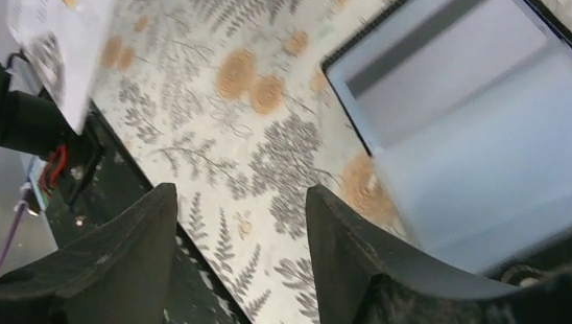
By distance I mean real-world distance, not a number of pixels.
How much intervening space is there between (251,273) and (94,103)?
0.299 metres

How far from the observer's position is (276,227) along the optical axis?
0.913ft

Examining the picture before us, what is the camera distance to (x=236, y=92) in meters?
0.330

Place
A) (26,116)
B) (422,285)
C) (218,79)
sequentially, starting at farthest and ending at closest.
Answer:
(26,116) → (218,79) → (422,285)

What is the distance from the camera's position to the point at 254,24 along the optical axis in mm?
336

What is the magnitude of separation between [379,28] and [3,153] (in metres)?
0.585

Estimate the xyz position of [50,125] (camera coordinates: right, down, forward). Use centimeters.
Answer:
(-25.1, -3.8, 45.6)

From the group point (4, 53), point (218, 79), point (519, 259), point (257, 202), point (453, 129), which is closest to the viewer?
point (519, 259)

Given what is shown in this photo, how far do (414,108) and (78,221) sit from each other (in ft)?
1.098

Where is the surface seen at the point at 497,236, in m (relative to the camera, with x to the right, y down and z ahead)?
(0.085, 0.030, 0.194)

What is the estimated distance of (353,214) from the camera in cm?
11.4

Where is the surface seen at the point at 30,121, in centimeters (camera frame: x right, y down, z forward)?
(-26.4, -4.1, 44.1)

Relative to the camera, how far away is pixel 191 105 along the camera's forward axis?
1.185 ft

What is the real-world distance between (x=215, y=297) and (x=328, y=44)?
178mm

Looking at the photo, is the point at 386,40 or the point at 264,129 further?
the point at 264,129

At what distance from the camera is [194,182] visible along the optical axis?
0.336 metres

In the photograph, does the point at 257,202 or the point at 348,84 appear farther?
the point at 257,202

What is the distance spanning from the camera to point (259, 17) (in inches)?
13.19

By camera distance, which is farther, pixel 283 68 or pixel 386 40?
pixel 283 68

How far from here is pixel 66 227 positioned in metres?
0.435

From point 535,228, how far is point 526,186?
1.7 centimetres

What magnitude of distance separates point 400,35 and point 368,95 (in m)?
0.036

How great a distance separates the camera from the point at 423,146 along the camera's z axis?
0.725ft
